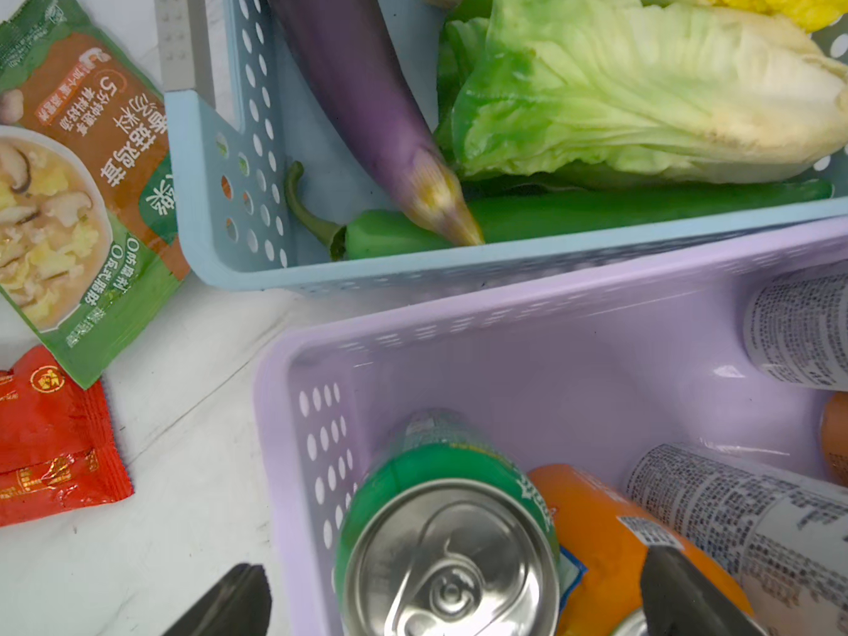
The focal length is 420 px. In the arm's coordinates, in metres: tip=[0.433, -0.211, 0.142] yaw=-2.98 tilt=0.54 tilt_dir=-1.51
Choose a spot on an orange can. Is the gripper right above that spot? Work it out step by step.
Orange can: at (608, 531)
Spot straight below the gripper: (423, 560)
Offset right in the image ≈ 0.060 m
Offset up in the image ≈ -0.005 m, after correcting for the viewing angle (in raw pixels, the point is above the landing spot)
Image right, in the arm's axes = (cos(yaw), sin(yaw)) = (cos(-2.98), sin(-2.98)) = (-0.987, -0.161)
Image up, in the arm's axes = (-sin(yaw), cos(yaw)) = (0.161, -0.987)
Move = offset right × image right + offset up × image up = 0.060 × (-0.987, -0.161) + (-0.005) × (0.161, -0.987) = (-0.060, -0.005) m
Target = tip + move = (0.433, -0.211) + (-0.060, -0.005) = (0.373, -0.216) m
Distance to move = √((-0.060)² + (-0.005)²) = 0.060 m
Lined up (within 0.02 m)? 0.060 ≥ 0.02, so no
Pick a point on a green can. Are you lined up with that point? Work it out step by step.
Green can: at (445, 562)
Spot straight below the gripper: (423, 560)
Offset right in the image ≈ 0.005 m
Offset up in the image ≈ -0.001 m
Image right, in the arm's axes = (cos(yaw), sin(yaw)) = (cos(-2.98), sin(-2.98)) = (-0.987, -0.161)
Image up, in the arm's axes = (-sin(yaw), cos(yaw)) = (0.161, -0.987)
Move = offset right × image right + offset up × image up = 0.005 × (-0.987, -0.161) + (-0.001) × (0.161, -0.987) = (-0.005, 0.000) m
Target = tip + move = (0.433, -0.211) + (-0.005, 0.000) = (0.428, -0.211) m
Distance to move = √((-0.005)² + 0.000²) = 0.005 m
Lined up (within 0.02 m)? 0.005 < 0.02, so yes
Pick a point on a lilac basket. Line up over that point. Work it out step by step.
Lilac basket: at (596, 363)
Spot straight below the gripper: (423, 560)
Offset right in the image ≈ 0.095 m
Offset up in the image ≈ 0.045 m
Image right, in the arm's axes = (cos(yaw), sin(yaw)) = (cos(-2.98), sin(-2.98)) = (-0.987, -0.161)
Image up, in the arm's axes = (-sin(yaw), cos(yaw)) = (0.161, -0.987)
Move = offset right × image right + offset up × image up = 0.095 × (-0.987, -0.161) + 0.045 × (0.161, -0.987) = (-0.087, -0.060) m
Target = tip + move = (0.433, -0.211) + (-0.087, -0.060) = (0.346, -0.271) m
Distance to move = √((-0.087)² + (-0.060)²) = 0.106 m
Lined up before moving (within 0.02 m)? 0.106 ≥ 0.02, so no
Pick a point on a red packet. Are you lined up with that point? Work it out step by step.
Red packet: at (2, 450)
Spot straight below the gripper: (423, 560)
Offset right in the image ≈ -0.186 m
Offset up in the image ≈ 0.009 m
Image right, in the arm's axes = (cos(yaw), sin(yaw)) = (cos(-2.98), sin(-2.98)) = (-0.987, -0.161)
Image up, in the arm's axes = (-sin(yaw), cos(yaw)) = (0.161, -0.987)
Move = offset right × image right + offset up × image up = -0.186 × (-0.987, -0.161) + 0.009 × (0.161, -0.987) = (0.185, 0.021) m
Target = tip + move = (0.433, -0.211) + (0.185, 0.021) = (0.618, -0.190) m
Distance to move = √(0.185² + 0.021²) = 0.186 m
Lined up (within 0.02 m)? 0.186 ≥ 0.02, so no
